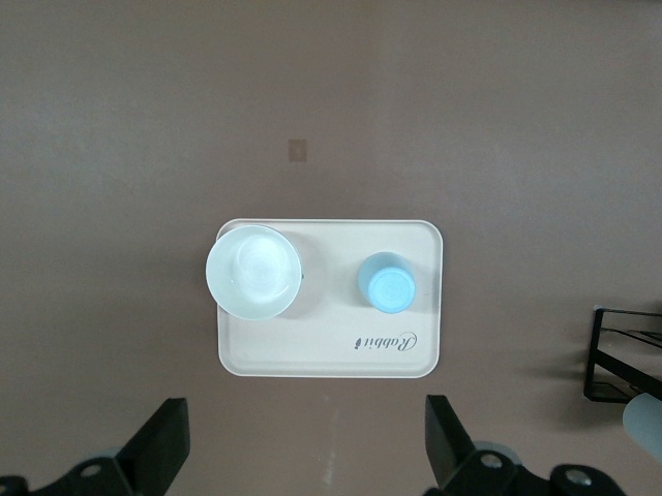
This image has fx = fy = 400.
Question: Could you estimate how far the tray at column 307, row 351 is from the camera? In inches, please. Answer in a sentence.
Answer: The scene depth at the tray at column 307, row 351 is 22.3 inches.

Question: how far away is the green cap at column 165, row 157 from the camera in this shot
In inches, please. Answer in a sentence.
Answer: I can't answer that: there isn't a green cap in the photo.

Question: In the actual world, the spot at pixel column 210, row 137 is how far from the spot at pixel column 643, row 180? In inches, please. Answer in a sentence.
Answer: The distance separating the spot at pixel column 210, row 137 and the spot at pixel column 643, row 180 is roughly 23.1 inches.

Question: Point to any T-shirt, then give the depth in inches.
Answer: No T-shirt in view, so I can't say.

